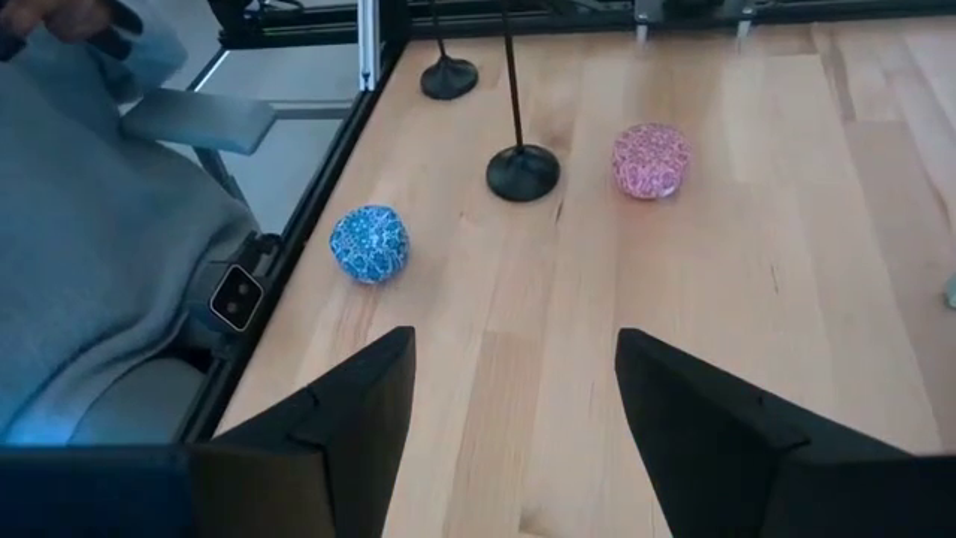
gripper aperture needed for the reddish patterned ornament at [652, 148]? Somewhere near 2.3 in.
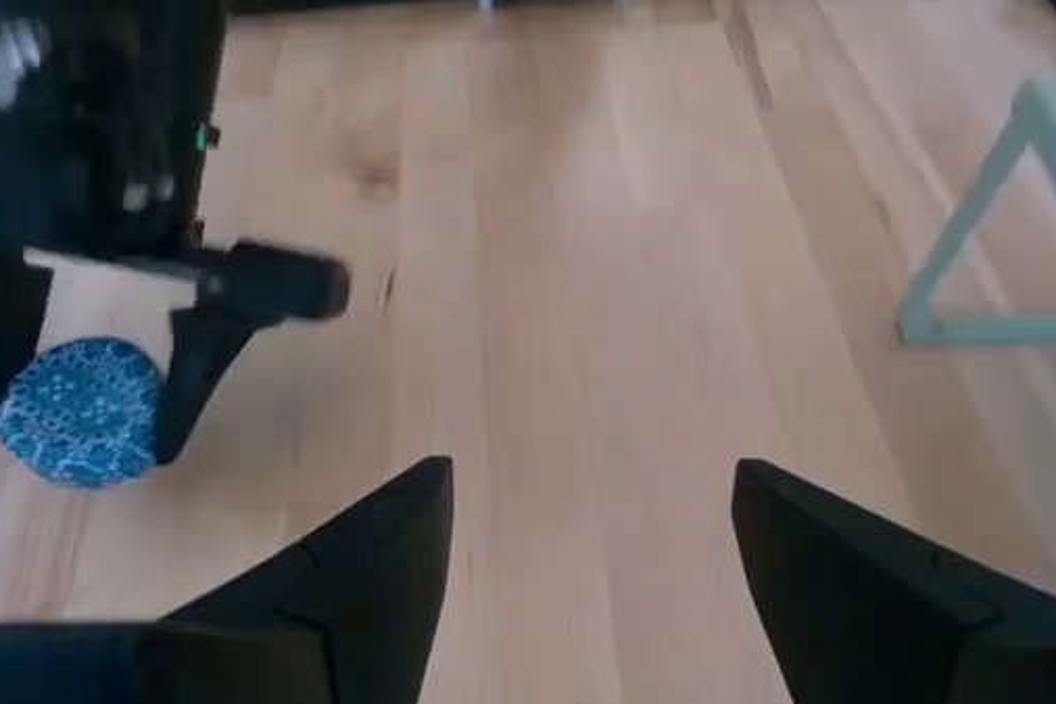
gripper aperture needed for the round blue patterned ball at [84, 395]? Somewhere near 2.4 in.
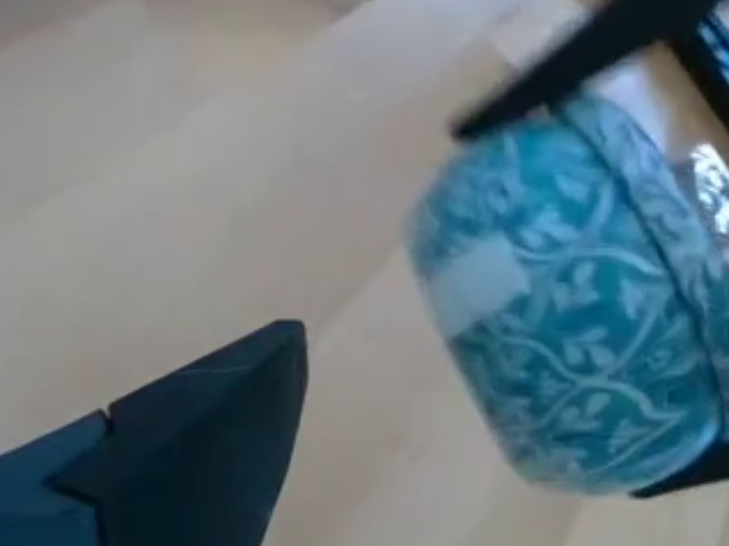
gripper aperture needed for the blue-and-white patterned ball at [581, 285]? Somewhere near 1.5 in.
